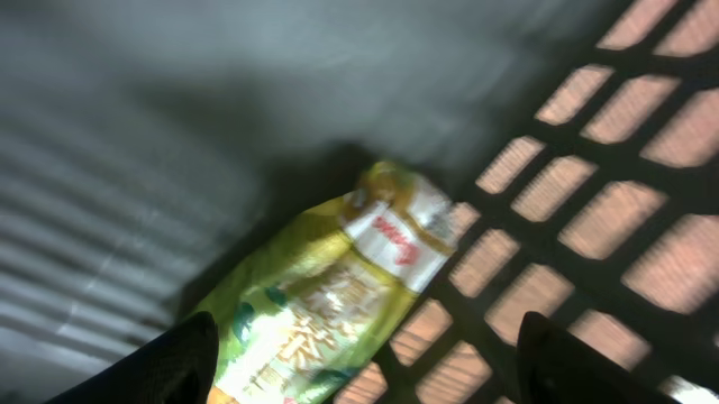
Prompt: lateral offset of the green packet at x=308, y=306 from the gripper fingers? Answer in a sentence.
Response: That's 1.8 cm to the left.

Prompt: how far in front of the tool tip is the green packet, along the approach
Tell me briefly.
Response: About 2.7 cm along the axis.

